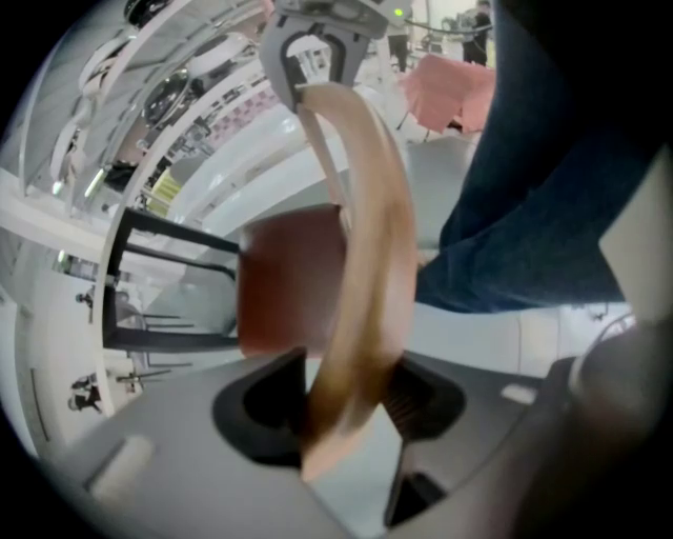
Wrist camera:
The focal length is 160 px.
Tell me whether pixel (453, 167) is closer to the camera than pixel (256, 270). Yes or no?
No.
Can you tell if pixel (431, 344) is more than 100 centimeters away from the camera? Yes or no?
No.
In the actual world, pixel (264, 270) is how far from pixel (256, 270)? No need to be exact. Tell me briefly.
Estimated: 2 centimeters.
